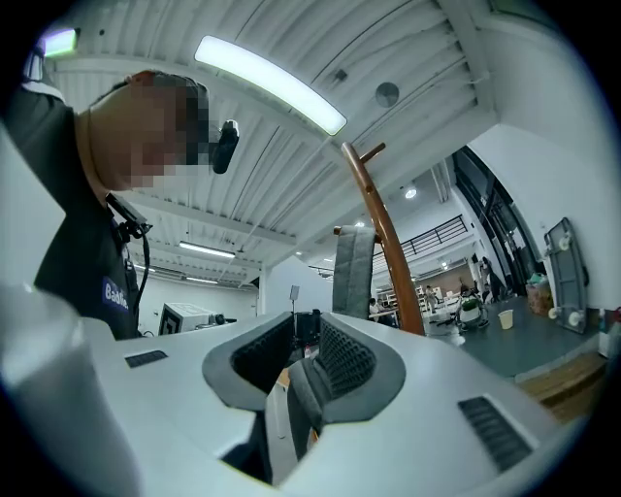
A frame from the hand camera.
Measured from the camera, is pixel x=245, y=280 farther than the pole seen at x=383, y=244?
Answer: yes
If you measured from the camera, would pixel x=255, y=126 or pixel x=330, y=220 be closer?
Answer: pixel x=255, y=126
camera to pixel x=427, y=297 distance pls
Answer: about 5.21 m
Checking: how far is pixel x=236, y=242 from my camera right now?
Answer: about 3.04 m
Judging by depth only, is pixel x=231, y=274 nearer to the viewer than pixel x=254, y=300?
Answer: yes
